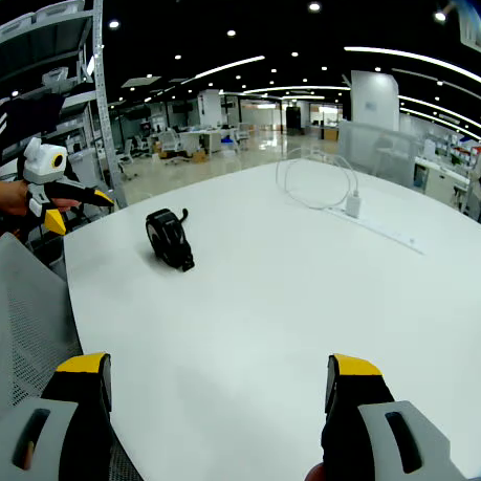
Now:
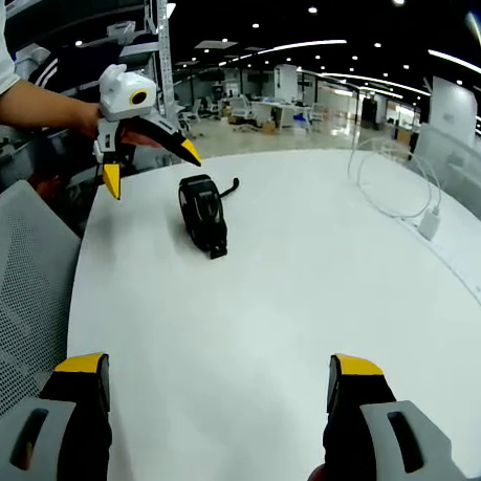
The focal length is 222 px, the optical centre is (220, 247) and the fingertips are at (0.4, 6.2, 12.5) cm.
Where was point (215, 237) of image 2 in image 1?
[183, 254]
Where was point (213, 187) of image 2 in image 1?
[174, 216]
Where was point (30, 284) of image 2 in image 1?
[34, 325]
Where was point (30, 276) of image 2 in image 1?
[33, 317]
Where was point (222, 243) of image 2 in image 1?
[189, 258]
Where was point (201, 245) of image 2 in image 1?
[173, 264]
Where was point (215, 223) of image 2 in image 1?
[180, 244]
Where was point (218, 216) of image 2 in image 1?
[182, 238]
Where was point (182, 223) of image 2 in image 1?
[152, 250]
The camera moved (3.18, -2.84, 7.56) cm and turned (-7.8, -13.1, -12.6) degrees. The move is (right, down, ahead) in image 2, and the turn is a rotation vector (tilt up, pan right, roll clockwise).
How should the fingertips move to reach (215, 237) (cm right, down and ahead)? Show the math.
Same point in image 1: (183, 254)
Lens distortion: small
Corrected for the turn = (183, 254) rotated by (7.8, 13.1, 12.6) degrees = (236, 221)
Disparity in x = 236 - 215 = 21 px
Pixels from centre = 236 - 220 = 16 px
Depth = (focal length * move right - pixels from centre * move ahead) / disparity = (222 * 3.18 - 16 * 7.56) / 21 = (705.96 - 120.96) / 21 = 585 / 21 = 27.9 cm
Right of the camera = (x - centre x) * depth / focal length = (215 - 220) * 27.9 / 222 = -0.6 cm
Down from the camera = (y - centre y) * depth / focal length = (237 - 247) * 27.9 / 222 = -1.3 cm
Offset = (right, down, depth) - fingertips = (-0.6, -1.3, 27.9) - (0.4, 6.2, 12.5) = (-1.0, -7.5, 15.4) cm
Is that point where the fingertips would close? no
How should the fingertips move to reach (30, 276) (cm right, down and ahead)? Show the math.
Same point in image 1: (33, 317)
Lens distortion: large, but it has little effect on this depth
Corrected for the turn = (33, 317) rotated by (7.8, 13.1, 12.6) degrees = (104, 247)
Disparity in x = 104 - 30 = 74 px
Pixels from centre = 104 - 220 = -116 px
Depth = (focal length * move right - pixels from centre * move ahead) / disparity = (222 * 3.18 - (-116) * 7.56) / 74 = (705.96 - (-876.96)) / 74 = 1582.92 / 74 = 21.4 cm
Right of the camera ≈ -25.3 cm
Down from the camera ≈ 3.9 cm
Offset = (right, down, depth) - fingertips = (-25.3, 3.9, 21.4) - (0.4, 6.2, 12.5) = (-25.7, -2.3, 8.9) cm
Is that point where the fingertips would close? no
